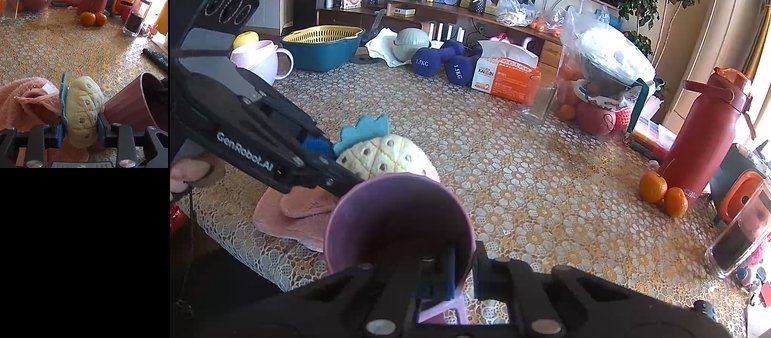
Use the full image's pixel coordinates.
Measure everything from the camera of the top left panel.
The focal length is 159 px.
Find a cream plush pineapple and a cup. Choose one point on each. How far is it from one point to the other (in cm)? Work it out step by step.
Cream plush pineapple: pixel (84, 108), depth ~ 13.0 cm
Cup: pixel (133, 103), depth ~ 14.1 cm
Gap across the image ~ 4.7 cm
Depth gap = 14.1 - 13.0 = 1.1 cm
Straight-line distance = sqrt(gap across the image**2 + depth gap**2) = sqrt(4.7**2 + 1.1**2) = 4.8 cm
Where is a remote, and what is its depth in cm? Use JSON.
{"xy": [161, 61], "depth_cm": 44.0}
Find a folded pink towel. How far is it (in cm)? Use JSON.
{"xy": [2, 105], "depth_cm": 18.4}
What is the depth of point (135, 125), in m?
0.14
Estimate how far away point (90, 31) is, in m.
0.49
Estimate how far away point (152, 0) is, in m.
0.47
